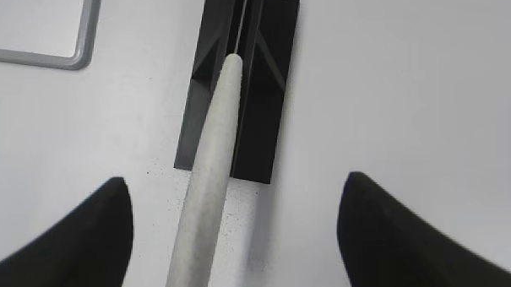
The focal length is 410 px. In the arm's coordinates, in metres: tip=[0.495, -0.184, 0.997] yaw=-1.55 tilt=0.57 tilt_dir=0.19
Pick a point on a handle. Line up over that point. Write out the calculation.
Handle: at (208, 188)
Going straight down, the gripper lands at: (262, 188)
Error right in the image: about -0.019 m
Error up in the image: about 0.003 m
Image right, in the arm's axes = (cos(yaw), sin(yaw)) = (cos(-1.55), sin(-1.55)) = (0.021, -1.000)
Image up, in the arm's axes = (-sin(yaw), cos(yaw)) = (1.000, 0.021)
Move = error right * image right + error up * image up = -0.019 * (0.021, -1.000) + 0.003 * (1.000, 0.021) = (0.003, 0.019) m
Goal = tip + move = (0.495, -0.184) + (0.003, 0.019) = (0.498, -0.165) m
Length of the move = sqrt(0.003^2 + 0.019^2) = 0.019 m
Lined up before the move (within 0.02 m)? 0.019 < 0.02, so yes
